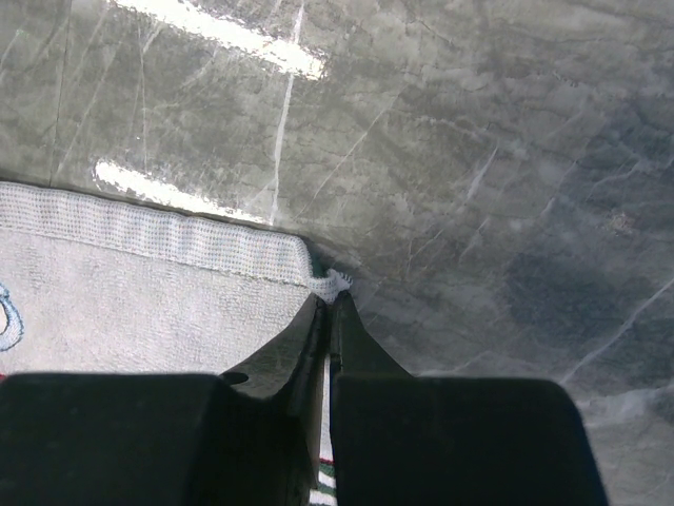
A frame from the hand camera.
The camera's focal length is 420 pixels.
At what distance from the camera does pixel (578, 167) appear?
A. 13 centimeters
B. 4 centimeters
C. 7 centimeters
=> A
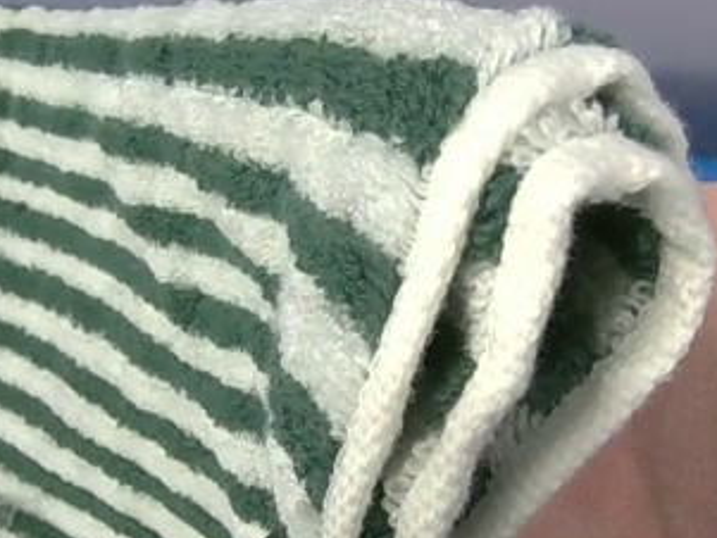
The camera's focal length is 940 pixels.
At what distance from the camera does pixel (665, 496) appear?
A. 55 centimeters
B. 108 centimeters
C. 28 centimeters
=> C
